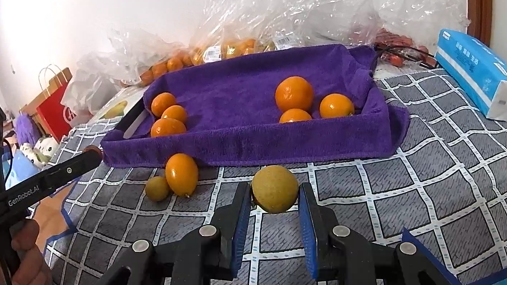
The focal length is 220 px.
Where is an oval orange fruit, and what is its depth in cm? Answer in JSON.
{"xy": [181, 174], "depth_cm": 17.7}
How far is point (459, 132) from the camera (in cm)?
16.6
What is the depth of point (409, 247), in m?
0.063
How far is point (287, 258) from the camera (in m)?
0.124
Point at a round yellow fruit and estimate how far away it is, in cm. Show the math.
Pixel: (275, 189)
Opposite edges: (257, 171), (292, 206)
Size in pixels = √((292 − 257)² + (206 − 171)²) = 49 px
Actual size ≈ 2.6 cm
Distance = focal length × actual size ÷ size in pixels = 220 × 2.6 ÷ 49 = 11.7 cm
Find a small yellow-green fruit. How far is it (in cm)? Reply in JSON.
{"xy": [157, 188], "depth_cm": 17.9}
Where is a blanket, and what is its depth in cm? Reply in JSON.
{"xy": [451, 175], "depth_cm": 13.3}
